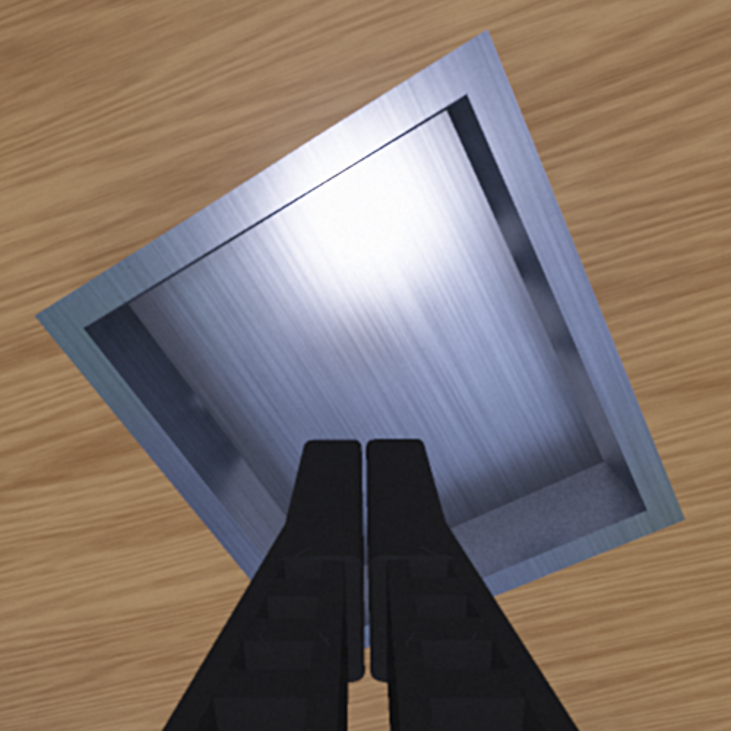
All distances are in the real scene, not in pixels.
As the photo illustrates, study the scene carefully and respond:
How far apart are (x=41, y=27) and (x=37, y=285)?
0.063 m

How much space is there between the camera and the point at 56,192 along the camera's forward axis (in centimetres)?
11.8

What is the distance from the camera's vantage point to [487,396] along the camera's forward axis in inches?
5.45

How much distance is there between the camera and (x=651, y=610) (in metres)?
0.173

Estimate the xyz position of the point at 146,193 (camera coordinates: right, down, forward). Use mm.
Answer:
(-57, -44, 119)

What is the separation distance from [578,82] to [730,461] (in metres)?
0.122

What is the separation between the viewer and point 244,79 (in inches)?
4.34

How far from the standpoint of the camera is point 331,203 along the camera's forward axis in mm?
118

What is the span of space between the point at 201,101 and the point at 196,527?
0.127 meters

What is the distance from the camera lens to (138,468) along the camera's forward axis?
0.489 ft

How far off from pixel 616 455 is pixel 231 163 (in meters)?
0.125

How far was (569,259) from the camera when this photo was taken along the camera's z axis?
102 millimetres

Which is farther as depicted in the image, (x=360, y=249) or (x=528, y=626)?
(x=528, y=626)

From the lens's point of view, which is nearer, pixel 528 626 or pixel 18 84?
pixel 18 84

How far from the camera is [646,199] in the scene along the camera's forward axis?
0.122 metres

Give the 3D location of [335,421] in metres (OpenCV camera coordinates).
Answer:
(-0.009, 0.017, 0.141)

